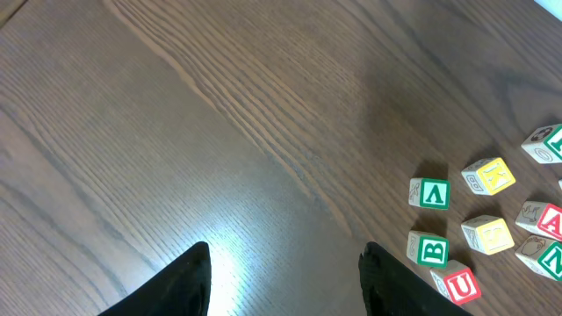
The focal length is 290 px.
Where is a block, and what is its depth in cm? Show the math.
Pixel: (428, 246)
Opposite edges: (407, 246), (447, 252)
Size in the image = sqrt((447 - 407)**2 + (252 - 246)**2) = 40 px
True size ~ 4.0 cm
Depth = focal length * true size / size in the image = 290 * 4.0 / 40 = 29.0 cm
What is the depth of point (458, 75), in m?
0.33
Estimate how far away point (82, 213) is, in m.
0.35
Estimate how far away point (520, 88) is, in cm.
32.8
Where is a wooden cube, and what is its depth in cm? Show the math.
Pixel: (539, 218)
Opposite edges: (537, 233), (546, 203)
Size in the image = sqrt((546 - 537)**2 + (233 - 203)**2) = 31 px
True size ~ 3.3 cm
Depth = focal length * true size / size in the image = 290 * 3.3 / 31 = 30.9 cm
